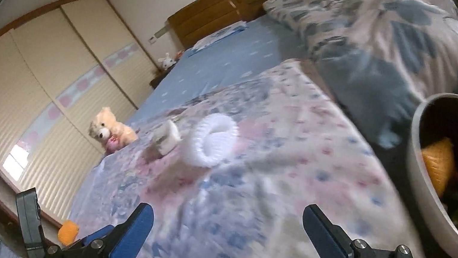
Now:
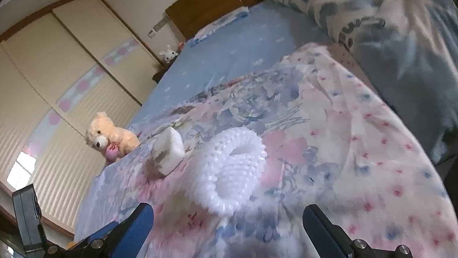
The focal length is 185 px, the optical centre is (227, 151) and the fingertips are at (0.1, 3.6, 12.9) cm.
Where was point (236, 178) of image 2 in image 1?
[216, 144]
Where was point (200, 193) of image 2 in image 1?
[191, 154]
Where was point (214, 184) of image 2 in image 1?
[201, 148]
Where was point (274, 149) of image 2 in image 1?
[244, 132]
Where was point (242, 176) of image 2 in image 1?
[220, 143]
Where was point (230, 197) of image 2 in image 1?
[211, 155]
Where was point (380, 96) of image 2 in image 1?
[333, 97]
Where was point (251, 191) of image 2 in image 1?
[226, 154]
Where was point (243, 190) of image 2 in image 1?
[220, 151]
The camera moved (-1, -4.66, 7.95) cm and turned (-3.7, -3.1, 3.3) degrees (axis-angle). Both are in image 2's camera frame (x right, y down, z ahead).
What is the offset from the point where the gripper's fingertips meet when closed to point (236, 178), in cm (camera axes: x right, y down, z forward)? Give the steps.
In image 1: (216, 144)
Lens distortion: small
Without the rotation = (216, 144) rotated by (3.7, 3.1, -3.3) degrees = (225, 132)
Disparity in y = 132 − 178 = -46 px
Pixels from centre = 132 − 151 = -19 px
Depth = (focal length × move down − pixels from centre × move ahead) / disparity = (185 × (-4.66) − (-19) × 7.95) / (-46) = (-862.1 − (-151.05)) / (-46) = -711.05 / (-46) = 15.5 cm
Right of the camera = (x − centre x) × depth / focal length = (236 − 227) × 15.5 / 185 = 0.8 cm
Down from the camera = (y − centre y) × depth / focal length = (178 − 151) × 15.5 / 185 = 2.3 cm
Offset = (right, down, depth) − fingertips = (0.8, 2.3, 15.5) − (0.1, 3.6, 12.9) = (0.7, -1.3, 2.6) cm
Is that point where the fingertips would close? no
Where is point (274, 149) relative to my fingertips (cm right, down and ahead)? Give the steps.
In image 1: (244, 132)
Lens distortion: small
Without the rotation = (244, 132) rotated by (3.7, 3.1, -3.3) degrees = (253, 118)
Disparity in y = 118 − 149 = -31 px
Pixels from centre = 118 − 151 = -33 px
Depth = (focal length × move down − pixels from centre × move ahead) / disparity = (185 × (-4.66) − (-33) × 7.95) / (-31) = (-862.1 − (-262.35)) / (-31) = -599.75 / (-31) = 19.3 cm
Right of the camera ≈ 5.1 cm
Down from the camera ≈ -0.2 cm
Offset = (right, down, depth) − fingertips = (5.1, -0.2, 19.3) − (0.1, 3.6, 12.9) = (5.0, -3.8, 6.4) cm
Is that point where the fingertips would close? no
